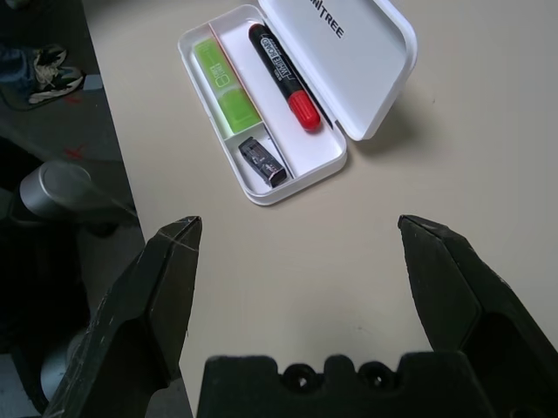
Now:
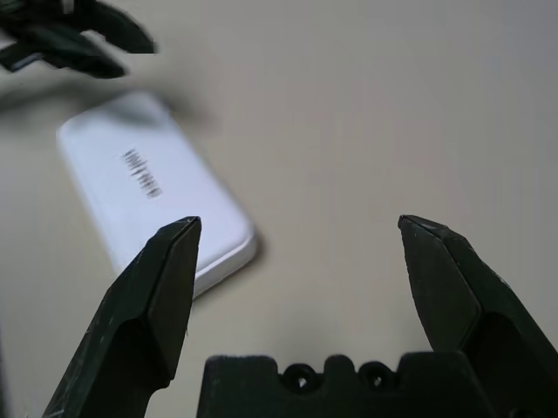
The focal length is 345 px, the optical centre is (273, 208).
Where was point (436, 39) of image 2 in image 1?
out of view
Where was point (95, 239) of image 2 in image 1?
[209, 142]
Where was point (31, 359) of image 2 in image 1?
hidden
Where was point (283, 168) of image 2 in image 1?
hidden
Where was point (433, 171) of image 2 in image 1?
[551, 103]
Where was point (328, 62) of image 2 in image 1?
out of view
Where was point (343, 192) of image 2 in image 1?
[444, 117]
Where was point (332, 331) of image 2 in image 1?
hidden
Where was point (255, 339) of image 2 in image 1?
[344, 241]
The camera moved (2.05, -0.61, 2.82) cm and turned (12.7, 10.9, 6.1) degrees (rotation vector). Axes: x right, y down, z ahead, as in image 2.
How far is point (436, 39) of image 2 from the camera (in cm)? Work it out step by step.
Same point in image 1: out of view, so can't triangulate
Estimated depth ≈ 37.9 cm
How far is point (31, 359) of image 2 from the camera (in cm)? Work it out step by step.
Same point in image 1: hidden, so can't triangulate
Estimated depth ≈ 21.0 cm
